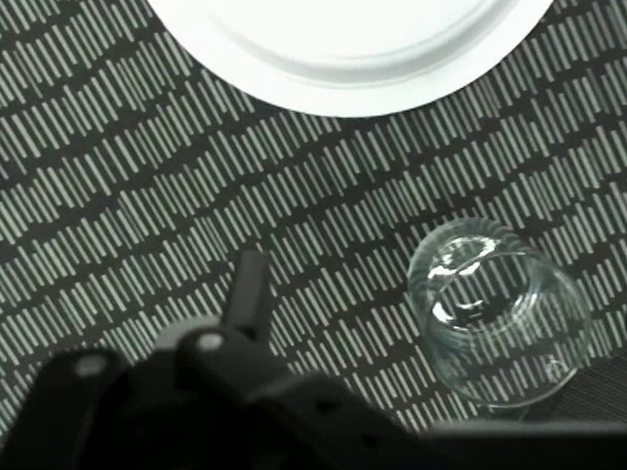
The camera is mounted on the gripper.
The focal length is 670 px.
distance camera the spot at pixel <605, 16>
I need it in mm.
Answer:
roughly 371 mm
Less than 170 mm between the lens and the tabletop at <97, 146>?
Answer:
no
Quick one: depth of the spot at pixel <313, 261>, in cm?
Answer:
roughly 40.6 cm
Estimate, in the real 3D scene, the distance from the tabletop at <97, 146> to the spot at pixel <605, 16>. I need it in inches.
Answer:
roughly 11.8 in
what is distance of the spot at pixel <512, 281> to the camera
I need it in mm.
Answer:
roughly 399 mm
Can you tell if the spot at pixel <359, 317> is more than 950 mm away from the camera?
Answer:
no
